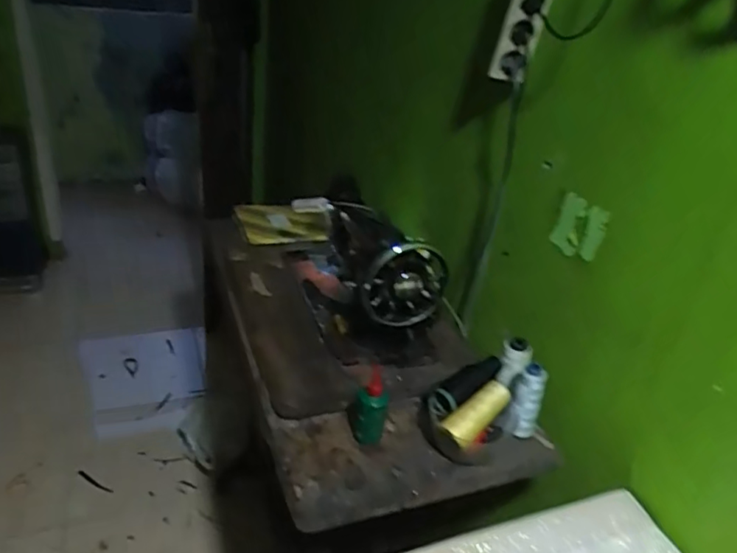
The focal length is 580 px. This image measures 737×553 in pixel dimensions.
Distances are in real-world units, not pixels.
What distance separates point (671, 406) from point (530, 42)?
1.682ft

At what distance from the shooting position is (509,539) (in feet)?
2.221

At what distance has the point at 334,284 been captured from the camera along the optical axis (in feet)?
3.749

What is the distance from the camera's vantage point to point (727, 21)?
0.567 meters

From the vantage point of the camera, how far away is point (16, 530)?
1415mm

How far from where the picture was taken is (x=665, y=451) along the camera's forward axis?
70.7 cm

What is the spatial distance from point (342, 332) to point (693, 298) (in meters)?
0.528

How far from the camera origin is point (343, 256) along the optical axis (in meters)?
1.202

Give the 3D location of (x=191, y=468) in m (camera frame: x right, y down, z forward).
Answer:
(-0.501, 0.543, 1.645)

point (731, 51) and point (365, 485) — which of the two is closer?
point (731, 51)

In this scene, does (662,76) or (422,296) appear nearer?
(662,76)

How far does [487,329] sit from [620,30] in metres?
0.504

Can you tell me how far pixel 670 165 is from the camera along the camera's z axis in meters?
0.666

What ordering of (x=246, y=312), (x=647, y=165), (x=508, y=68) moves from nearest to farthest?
(x=647, y=165) → (x=508, y=68) → (x=246, y=312)

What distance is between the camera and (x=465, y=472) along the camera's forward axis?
775 mm

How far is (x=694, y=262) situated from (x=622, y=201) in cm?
12.8

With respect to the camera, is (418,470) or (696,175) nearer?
(696,175)

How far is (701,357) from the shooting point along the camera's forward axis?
64.7cm

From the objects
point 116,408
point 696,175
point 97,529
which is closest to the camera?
point 696,175

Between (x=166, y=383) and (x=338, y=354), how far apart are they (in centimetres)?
123.1

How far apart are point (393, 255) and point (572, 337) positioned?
292mm

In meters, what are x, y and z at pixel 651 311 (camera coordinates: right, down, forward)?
(0.345, 0.043, 0.708)

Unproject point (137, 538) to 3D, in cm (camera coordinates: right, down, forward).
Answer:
(-56.9, 64.5, 143.2)
